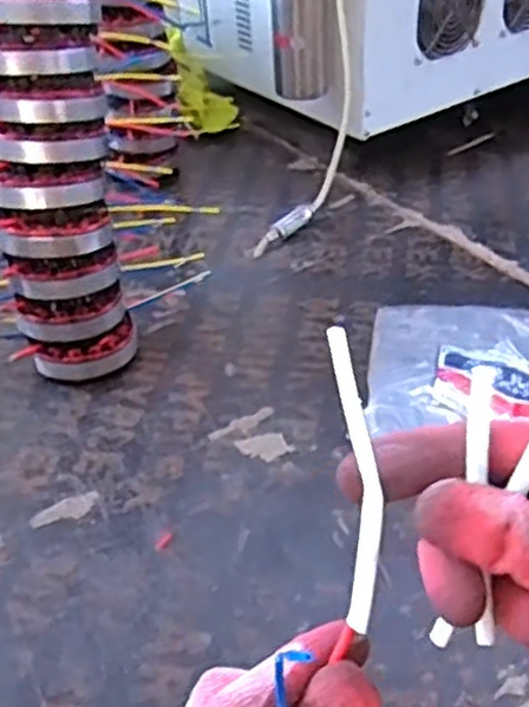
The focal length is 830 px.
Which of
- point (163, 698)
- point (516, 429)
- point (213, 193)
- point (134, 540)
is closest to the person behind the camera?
point (516, 429)

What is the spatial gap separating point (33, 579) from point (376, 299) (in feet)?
1.307

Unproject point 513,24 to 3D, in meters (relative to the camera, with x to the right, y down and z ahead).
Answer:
(0.313, -0.415, 1.029)

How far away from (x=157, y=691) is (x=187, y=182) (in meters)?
0.662

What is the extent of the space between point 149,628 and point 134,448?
0.161 metres

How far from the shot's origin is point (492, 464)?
25.3 cm

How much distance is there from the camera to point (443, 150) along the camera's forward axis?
1.044 meters

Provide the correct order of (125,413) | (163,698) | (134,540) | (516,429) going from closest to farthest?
(516,429) < (163,698) < (134,540) < (125,413)

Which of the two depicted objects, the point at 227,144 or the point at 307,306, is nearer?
the point at 307,306

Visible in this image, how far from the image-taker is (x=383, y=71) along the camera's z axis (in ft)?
3.077

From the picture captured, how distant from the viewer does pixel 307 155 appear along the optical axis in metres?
1.026

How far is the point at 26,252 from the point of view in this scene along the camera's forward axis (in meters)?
0.646

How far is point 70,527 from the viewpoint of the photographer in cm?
57.2

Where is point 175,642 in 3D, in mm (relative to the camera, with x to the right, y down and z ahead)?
(-52, 171, 500)

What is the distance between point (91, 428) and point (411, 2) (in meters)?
0.593

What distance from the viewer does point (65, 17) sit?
0.591m

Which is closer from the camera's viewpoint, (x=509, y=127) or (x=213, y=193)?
(x=213, y=193)

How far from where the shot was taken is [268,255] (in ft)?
2.799

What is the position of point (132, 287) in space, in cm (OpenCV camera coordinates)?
(-12.5, -6.3, 81.7)

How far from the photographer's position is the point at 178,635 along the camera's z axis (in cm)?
50.3

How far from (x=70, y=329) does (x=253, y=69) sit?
542 mm

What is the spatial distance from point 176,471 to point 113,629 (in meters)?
0.136
